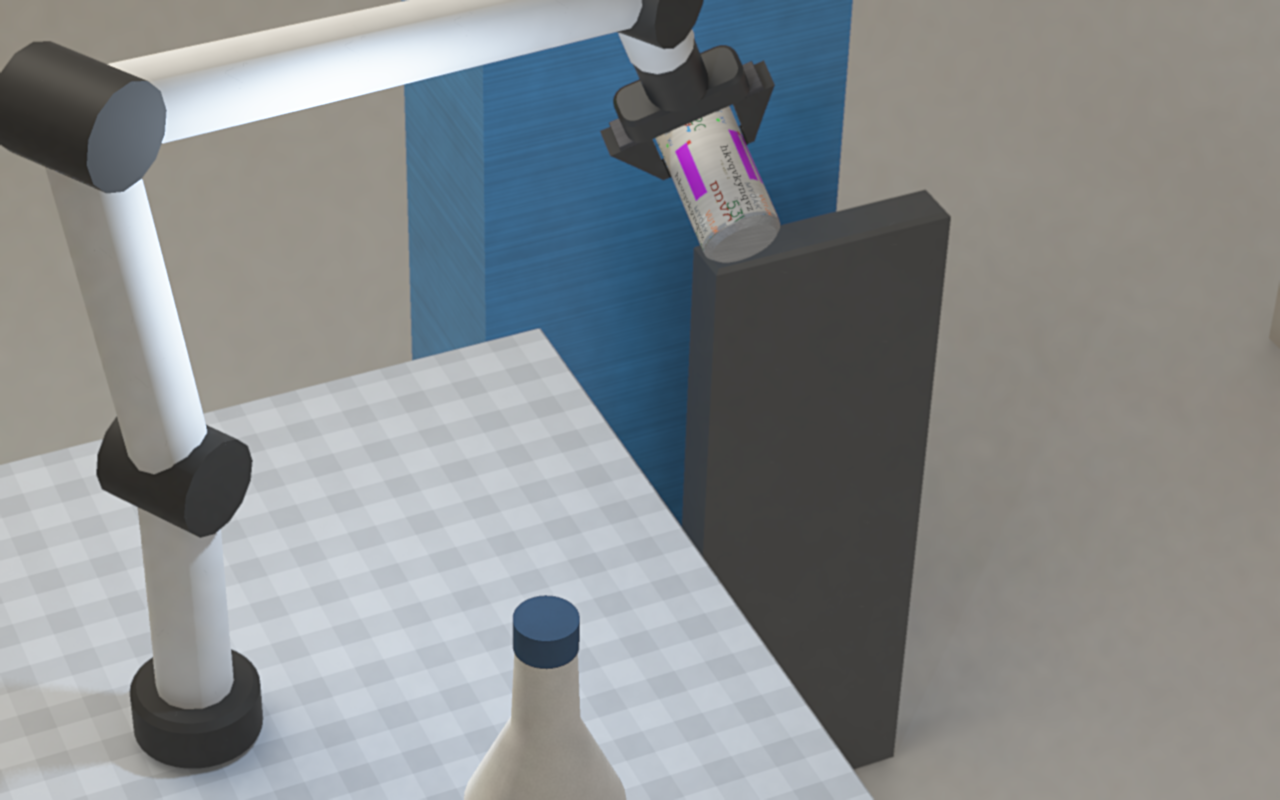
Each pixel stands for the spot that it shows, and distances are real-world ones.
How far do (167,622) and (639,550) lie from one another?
0.327m

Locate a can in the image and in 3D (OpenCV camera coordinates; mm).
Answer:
(720, 187), at (52, -138, 1954)

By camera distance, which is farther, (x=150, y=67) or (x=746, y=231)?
(x=746, y=231)

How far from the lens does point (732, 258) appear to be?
1.980m

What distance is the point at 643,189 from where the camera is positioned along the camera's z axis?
261.2 cm

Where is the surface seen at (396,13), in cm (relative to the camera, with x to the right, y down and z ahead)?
(-12.7, -20.1, 157.2)

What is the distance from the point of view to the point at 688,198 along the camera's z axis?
1969mm

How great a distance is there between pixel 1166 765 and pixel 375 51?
171.5 centimetres

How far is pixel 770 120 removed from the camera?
2628mm

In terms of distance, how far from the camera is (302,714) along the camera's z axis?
1713mm

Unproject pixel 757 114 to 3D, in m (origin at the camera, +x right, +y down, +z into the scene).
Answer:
(0.076, -0.184, 1.947)

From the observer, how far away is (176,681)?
1.653 metres

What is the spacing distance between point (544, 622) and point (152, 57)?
34.0 cm

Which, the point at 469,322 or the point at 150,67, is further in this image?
the point at 469,322

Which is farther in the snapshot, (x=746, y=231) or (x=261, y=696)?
(x=746, y=231)

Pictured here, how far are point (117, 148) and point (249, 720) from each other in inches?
16.08

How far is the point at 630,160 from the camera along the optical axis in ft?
6.358

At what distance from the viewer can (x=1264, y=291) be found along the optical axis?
3.672 meters
